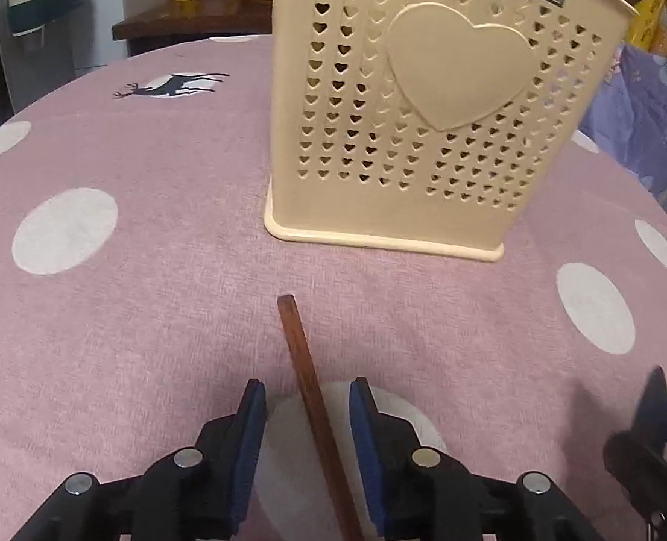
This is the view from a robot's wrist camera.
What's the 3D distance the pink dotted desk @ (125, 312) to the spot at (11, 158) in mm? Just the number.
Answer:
216
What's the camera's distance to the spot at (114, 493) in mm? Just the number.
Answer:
61
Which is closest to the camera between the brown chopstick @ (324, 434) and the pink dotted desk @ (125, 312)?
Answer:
brown chopstick
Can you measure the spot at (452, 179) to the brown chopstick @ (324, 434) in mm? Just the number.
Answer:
119
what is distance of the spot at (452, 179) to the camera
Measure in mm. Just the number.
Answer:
158
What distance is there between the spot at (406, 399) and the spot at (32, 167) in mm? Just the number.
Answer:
288
